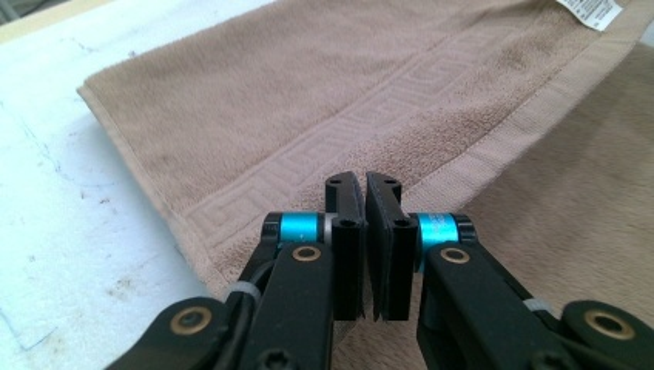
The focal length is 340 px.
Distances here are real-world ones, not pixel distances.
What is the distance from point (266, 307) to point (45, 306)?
6.25 inches

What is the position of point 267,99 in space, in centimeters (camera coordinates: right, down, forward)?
(-3.9, -5.6, 22.0)

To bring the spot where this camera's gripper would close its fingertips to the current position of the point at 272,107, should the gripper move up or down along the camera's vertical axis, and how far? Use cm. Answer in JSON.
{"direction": "up", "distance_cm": 5.8}

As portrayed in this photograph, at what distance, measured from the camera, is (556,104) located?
0.573ft

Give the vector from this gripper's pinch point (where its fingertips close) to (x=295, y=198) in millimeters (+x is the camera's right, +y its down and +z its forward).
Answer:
(-26, -1, 57)

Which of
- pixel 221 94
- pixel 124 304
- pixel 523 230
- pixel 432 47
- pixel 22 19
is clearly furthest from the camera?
pixel 22 19

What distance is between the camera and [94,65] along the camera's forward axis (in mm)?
257

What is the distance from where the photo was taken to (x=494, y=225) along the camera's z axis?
0.176 m

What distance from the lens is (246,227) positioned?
0.161 m

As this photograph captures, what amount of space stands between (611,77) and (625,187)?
106 mm

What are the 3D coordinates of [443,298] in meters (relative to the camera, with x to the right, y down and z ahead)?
(0.022, 0.022, 0.063)

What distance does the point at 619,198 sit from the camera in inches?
7.28

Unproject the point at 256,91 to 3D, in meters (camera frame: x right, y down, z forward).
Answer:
(-0.047, -0.063, 0.224)

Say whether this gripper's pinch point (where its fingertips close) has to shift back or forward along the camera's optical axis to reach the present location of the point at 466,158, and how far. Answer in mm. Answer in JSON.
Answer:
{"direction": "forward", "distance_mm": 45}

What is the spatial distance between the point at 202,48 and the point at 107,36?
11.3cm

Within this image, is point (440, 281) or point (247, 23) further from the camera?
point (247, 23)

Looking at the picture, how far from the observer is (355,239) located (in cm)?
7.9

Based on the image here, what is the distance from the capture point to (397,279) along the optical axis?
8.0 cm

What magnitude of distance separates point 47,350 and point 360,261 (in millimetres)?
151

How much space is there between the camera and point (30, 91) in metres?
0.241

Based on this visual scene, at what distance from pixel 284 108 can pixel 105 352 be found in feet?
0.514

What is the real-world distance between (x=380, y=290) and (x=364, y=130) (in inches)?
5.09

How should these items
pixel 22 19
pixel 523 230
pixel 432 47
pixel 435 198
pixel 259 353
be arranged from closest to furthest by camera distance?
1. pixel 259 353
2. pixel 435 198
3. pixel 523 230
4. pixel 432 47
5. pixel 22 19

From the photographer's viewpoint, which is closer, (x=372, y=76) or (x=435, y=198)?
(x=435, y=198)

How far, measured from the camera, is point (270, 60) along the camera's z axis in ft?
0.792

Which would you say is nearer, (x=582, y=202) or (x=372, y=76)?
(x=582, y=202)

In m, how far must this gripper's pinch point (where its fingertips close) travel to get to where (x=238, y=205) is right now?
0.080
